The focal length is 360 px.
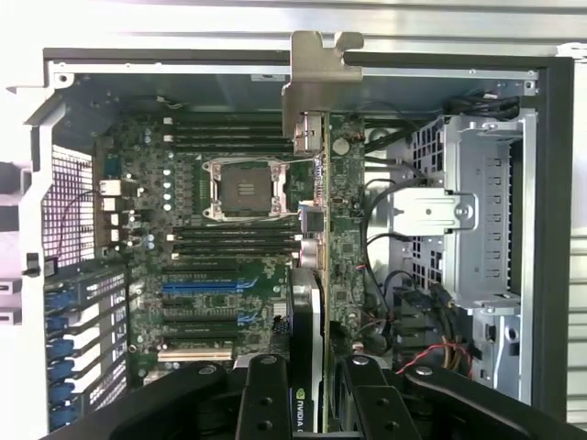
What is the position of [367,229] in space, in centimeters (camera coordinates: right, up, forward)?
(9.2, -0.7, 44.5)

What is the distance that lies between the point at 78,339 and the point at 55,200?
0.417 feet

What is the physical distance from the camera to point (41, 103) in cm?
27.6

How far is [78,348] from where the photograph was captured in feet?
1.06

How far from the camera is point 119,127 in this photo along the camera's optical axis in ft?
1.39

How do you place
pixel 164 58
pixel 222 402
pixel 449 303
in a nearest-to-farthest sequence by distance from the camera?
pixel 222 402, pixel 164 58, pixel 449 303

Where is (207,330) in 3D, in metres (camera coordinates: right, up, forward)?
(-0.102, -0.128, 0.434)

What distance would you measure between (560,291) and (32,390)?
1.432 ft

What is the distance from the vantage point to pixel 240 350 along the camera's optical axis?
43.8 centimetres

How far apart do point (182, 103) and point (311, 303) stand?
332 mm

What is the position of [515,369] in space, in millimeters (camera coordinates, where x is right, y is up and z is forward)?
(204, -133, 326)

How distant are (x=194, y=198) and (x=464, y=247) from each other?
0.30m

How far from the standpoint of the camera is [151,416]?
0.08 metres

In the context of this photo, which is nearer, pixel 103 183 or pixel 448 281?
pixel 448 281

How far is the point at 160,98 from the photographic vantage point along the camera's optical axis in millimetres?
378

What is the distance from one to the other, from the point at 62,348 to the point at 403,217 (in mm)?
334

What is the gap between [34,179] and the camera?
0.29 metres

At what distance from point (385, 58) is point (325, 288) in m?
0.22

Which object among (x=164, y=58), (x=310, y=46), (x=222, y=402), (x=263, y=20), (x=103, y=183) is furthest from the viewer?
(x=263, y=20)

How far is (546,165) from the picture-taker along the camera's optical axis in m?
0.30

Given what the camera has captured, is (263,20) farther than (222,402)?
Yes

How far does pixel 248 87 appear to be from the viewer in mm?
342
